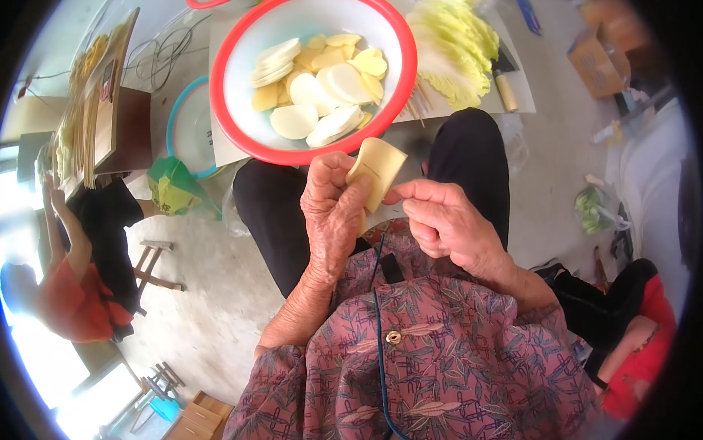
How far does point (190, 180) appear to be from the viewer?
59.0 centimetres

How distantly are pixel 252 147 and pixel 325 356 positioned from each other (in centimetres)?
31.8

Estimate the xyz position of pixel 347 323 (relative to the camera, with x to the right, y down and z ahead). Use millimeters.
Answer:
(-3, 107, 223)

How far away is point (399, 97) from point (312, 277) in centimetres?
28.2

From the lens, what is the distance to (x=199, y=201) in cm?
62.9

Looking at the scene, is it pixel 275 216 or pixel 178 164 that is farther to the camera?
pixel 178 164

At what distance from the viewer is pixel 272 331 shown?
271 millimetres

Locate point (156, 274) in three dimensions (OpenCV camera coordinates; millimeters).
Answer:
(-1073, 314, 913)

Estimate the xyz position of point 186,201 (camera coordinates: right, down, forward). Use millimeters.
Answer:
(-516, -53, 588)

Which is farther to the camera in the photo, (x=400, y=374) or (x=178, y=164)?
(x=178, y=164)

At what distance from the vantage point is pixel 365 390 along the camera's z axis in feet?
0.538

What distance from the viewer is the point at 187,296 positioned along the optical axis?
0.903 meters

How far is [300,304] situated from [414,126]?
0.660 metres

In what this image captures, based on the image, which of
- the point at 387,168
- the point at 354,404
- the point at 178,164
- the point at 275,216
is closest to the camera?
the point at 354,404

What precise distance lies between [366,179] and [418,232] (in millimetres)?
78

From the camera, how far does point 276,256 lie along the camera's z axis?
353 mm

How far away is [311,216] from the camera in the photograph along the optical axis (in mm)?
223

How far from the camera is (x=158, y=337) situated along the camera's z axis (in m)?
1.024

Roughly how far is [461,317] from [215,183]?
88.8 centimetres

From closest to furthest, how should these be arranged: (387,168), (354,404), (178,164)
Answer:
(354,404) < (387,168) < (178,164)

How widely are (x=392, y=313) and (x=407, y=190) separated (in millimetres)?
127

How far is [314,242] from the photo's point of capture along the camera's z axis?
23.3 centimetres
